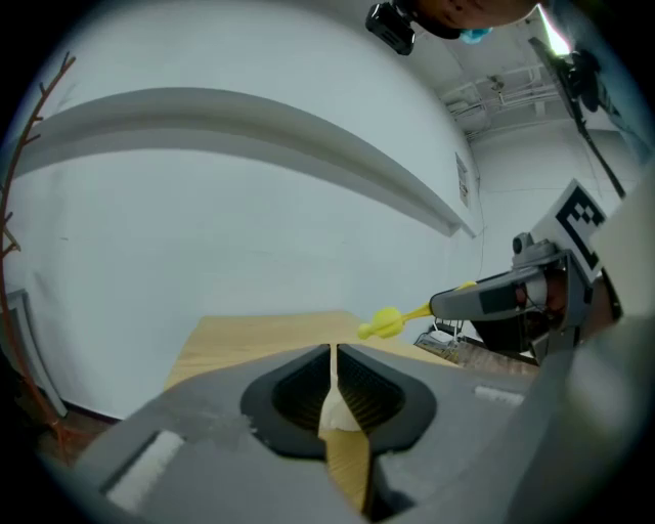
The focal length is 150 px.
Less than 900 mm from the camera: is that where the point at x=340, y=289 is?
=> Yes.
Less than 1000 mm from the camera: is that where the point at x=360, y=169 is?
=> Yes.
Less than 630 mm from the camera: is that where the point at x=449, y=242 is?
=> No.
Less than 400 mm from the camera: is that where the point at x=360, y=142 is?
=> No.
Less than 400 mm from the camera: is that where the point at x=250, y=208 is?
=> No.
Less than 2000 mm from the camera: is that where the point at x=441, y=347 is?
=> Yes.
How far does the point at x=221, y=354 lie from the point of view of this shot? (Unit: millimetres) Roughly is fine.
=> That's 280 mm.
